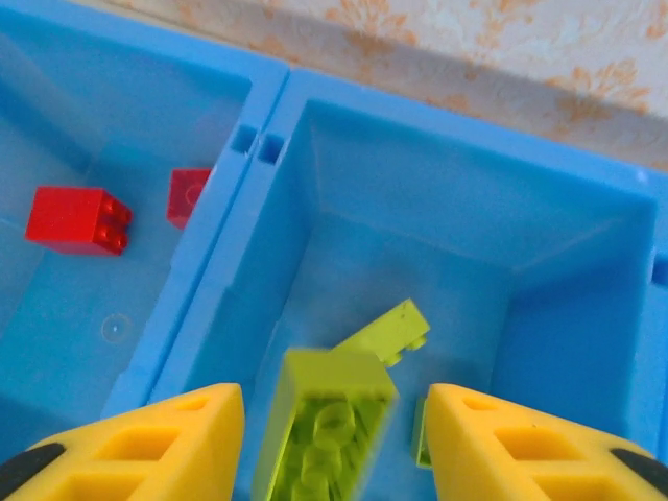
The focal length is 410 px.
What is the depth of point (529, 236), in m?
0.20
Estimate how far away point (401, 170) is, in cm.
18.1
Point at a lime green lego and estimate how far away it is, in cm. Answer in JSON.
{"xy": [402, 329], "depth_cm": 20.8}
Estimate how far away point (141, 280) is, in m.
0.25
